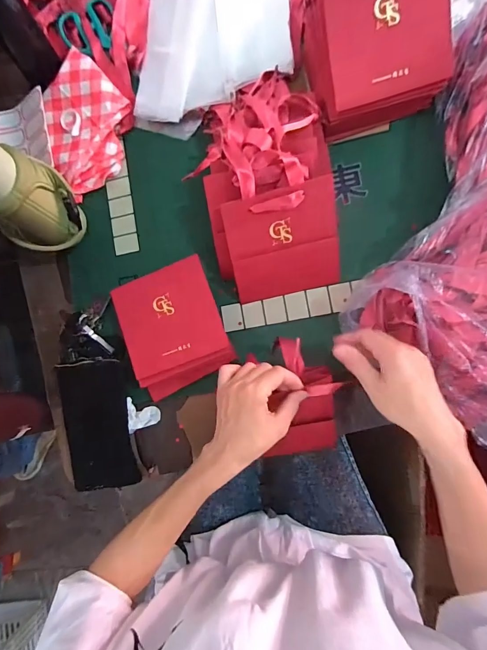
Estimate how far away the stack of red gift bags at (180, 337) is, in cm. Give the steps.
Endpoints: (150, 273), (192, 383)
Real span: about 17.0 cm
Span in pixels = sqrt((192 - 150)^2 + (383 - 273)^2) = 118 px
Focal length: about 350 px
Depth = focal length * real span / span in pixels = 350 * 17.0 / 118 = 50.4 cm
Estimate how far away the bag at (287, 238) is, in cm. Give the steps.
Endpoints: (227, 250), (338, 225)
Real span: about 14.9 cm
Span in pixels = sqrt((338 - 227)^2 + (250 - 225)^2) = 114 px
Depth = focal length * real span / span in pixels = 350 * 14.9 / 114 = 45.7 cm
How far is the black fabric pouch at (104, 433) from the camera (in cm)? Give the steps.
Endpoints: (88, 361), (109, 488)
Real span: about 19.1 cm
Span in pixels = sqrt((109 - 88)^2 + (488 - 361)^2) = 129 px
Depth = focal length * real span / span in pixels = 350 * 19.1 / 129 = 51.8 cm
